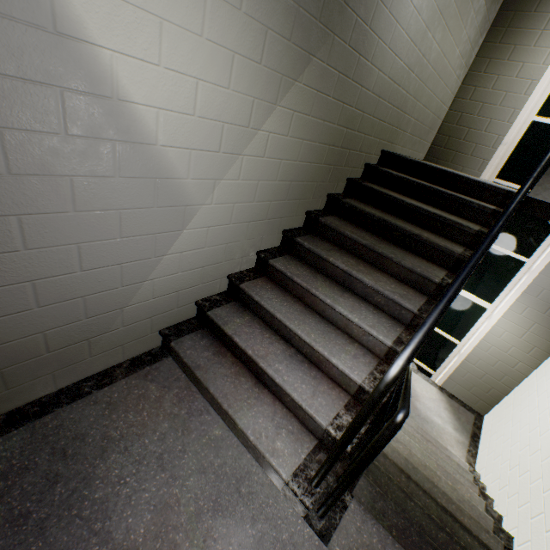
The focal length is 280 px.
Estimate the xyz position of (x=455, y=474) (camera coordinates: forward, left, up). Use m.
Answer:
(3.26, -2.15, -2.37)

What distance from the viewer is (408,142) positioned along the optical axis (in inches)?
149

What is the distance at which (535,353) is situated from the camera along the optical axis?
13.8 feet

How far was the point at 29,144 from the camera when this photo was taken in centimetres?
106

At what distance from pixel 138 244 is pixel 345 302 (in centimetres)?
152

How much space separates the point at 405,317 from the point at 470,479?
3.00m

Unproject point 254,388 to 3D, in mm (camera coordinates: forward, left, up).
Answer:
(1909, 140, -785)

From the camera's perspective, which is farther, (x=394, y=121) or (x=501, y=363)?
(x=501, y=363)

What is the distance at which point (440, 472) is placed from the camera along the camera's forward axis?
3.05m

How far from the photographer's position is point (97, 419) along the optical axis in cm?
165

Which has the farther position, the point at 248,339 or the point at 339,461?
the point at 248,339

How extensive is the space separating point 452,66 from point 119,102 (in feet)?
13.9

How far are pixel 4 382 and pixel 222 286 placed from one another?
144cm

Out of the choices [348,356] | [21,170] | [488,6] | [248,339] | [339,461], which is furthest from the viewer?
[488,6]

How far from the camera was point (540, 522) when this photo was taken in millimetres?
2355

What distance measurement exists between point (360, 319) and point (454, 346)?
4244mm

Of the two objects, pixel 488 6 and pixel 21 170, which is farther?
pixel 488 6

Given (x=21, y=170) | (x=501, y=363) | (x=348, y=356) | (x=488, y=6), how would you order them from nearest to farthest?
(x=21, y=170) < (x=348, y=356) < (x=488, y=6) < (x=501, y=363)

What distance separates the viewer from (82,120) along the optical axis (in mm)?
1141

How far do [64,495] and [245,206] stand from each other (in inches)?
76.3

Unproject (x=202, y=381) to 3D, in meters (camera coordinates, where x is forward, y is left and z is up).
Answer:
(1.85, 0.49, -0.72)

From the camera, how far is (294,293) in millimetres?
2365

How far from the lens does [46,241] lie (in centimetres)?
127
